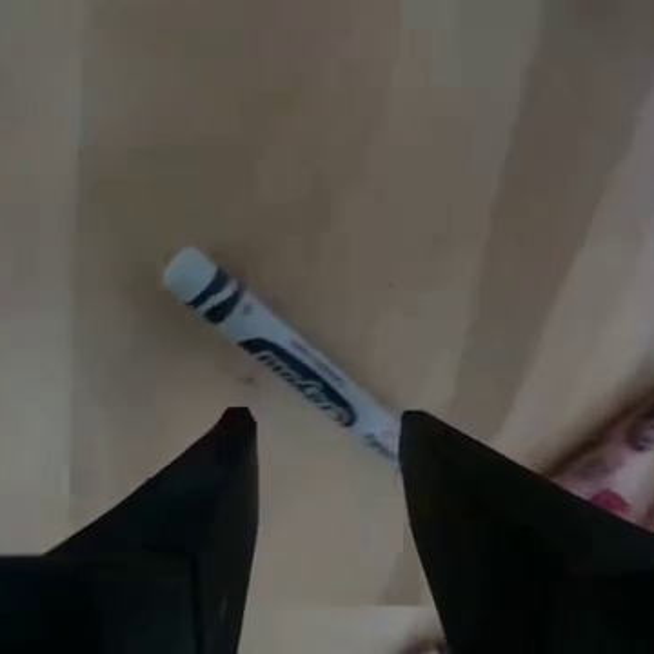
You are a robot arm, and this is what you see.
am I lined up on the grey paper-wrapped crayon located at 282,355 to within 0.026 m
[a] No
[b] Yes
b
